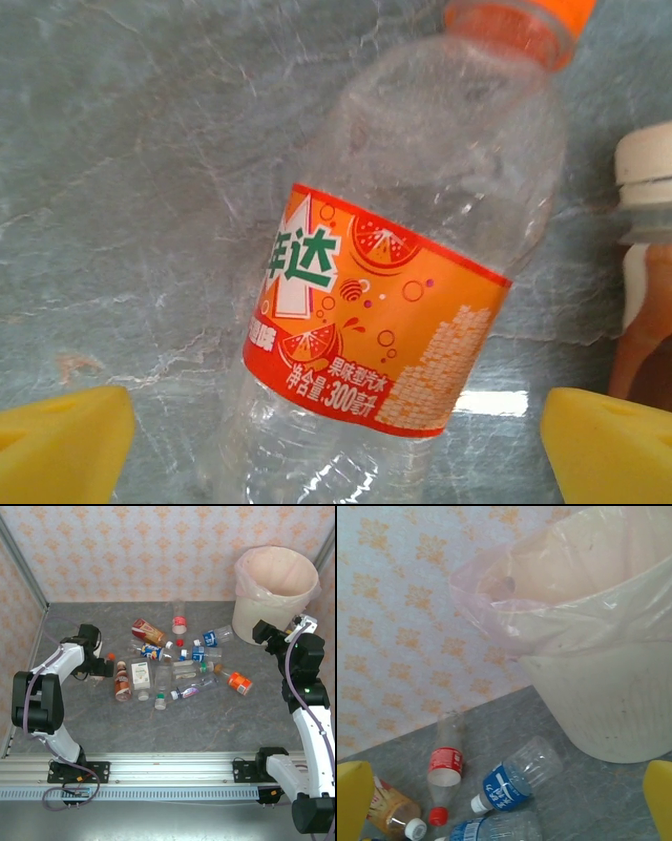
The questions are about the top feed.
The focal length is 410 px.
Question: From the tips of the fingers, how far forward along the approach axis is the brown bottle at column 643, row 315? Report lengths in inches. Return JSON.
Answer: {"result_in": 0.8}

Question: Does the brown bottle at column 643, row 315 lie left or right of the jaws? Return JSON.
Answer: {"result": "right"}

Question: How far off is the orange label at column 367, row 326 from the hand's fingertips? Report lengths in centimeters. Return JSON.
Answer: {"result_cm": 2.4}

